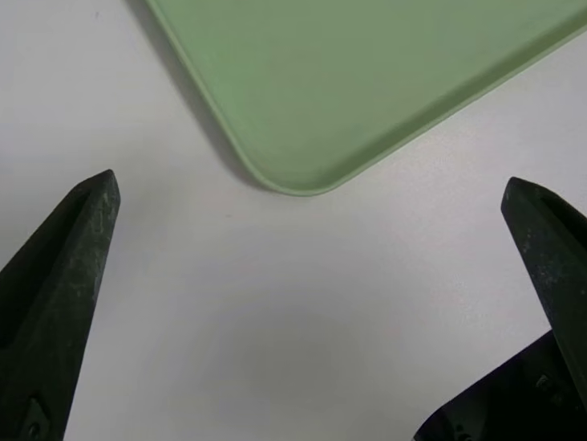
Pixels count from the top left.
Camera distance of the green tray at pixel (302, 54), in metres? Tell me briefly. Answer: The distance from the camera to the green tray at pixel (302, 54) is 0.241m.
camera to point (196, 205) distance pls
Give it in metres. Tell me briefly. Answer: Point (196, 205) lies at roughly 0.241m from the camera.
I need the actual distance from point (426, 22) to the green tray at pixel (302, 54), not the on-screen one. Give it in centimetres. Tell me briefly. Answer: Straight-line distance, point (426, 22) to the green tray at pixel (302, 54): 6.4cm.
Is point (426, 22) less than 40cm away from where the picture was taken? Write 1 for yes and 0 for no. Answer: 1
